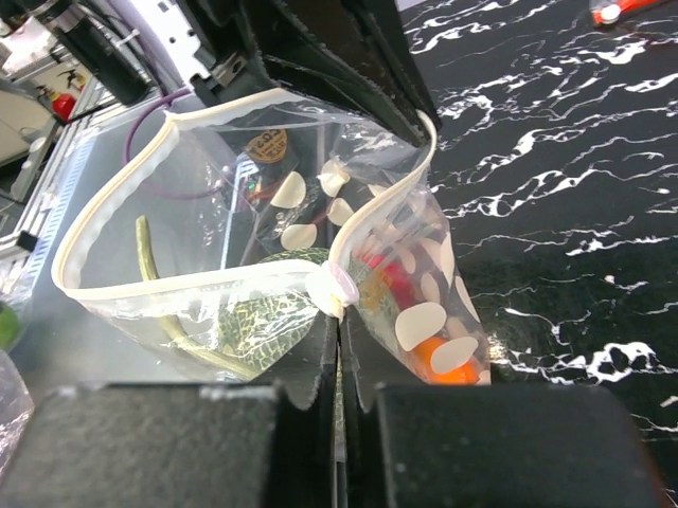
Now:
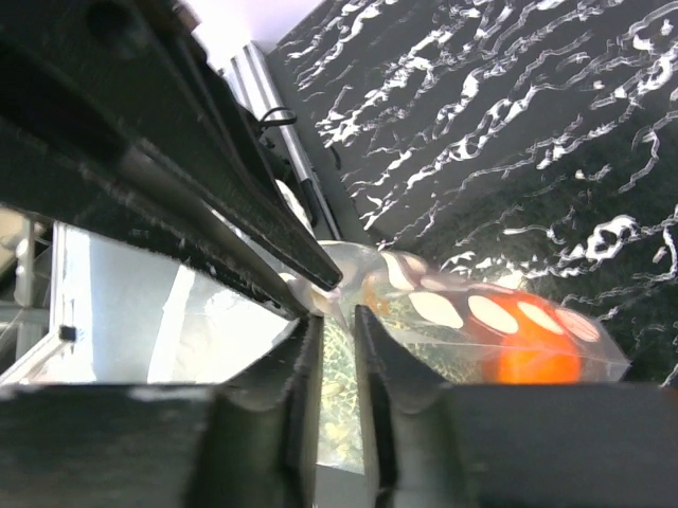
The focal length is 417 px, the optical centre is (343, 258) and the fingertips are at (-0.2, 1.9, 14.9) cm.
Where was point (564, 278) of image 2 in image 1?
[553, 385]
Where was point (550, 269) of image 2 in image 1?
[542, 369]
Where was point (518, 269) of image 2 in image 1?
[507, 355]
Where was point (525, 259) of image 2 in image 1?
[518, 348]
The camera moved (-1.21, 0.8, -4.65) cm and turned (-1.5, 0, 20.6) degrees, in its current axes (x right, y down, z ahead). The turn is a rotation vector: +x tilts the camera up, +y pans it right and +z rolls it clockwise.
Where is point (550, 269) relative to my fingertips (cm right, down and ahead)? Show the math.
Match in image 1: (542, 369)
Lens distortion: small
Corrected for the turn = (542, 369) rotated by (1.5, 0, -20.6) degrees = (565, 281)
Parallax in x = 565 - 550 = 15 px
Pixels from centre = 565 - 343 = 222 px
Depth = (focal length · move right - pixels from centre · move ahead) / parallax = (417 · (-1.21) - 222 · (-4.65)) / 15 = (-504.57 - (-1032.3)) / 15 = 527.73 / 15 = 35.2 cm
Right of the camera ≈ 17.7 cm
Down from the camera ≈ 0.9 cm
From the fingertips = (right, down, depth) - fingertips = (17.7, 0.9, 35.2) - (-0.2, 1.9, 14.9) = (17.9, -1.0, 20.3) cm
Would the fingertips close on that exact spot? no
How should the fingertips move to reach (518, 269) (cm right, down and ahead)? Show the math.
Match in image 1: (507, 355)
Lens distortion: small, but the parallax is too slight for a reliable depth
Estimated depth ≈ 36.2 cm
Right of the camera = (x - centre x) · depth / focal length = (518 - 343) · 36.2 / 417 = 15.2 cm
Down from the camera = (y - centre y) · depth / focal length = (269 - 258) · 36.2 / 417 = 1.0 cm
From the fingertips = (right, down, depth) - fingertips = (15.2, 1.0, 36.2) - (-0.2, 1.9, 14.9) = (15.4, -0.9, 21.3) cm
Would the fingertips close on that exact spot? no
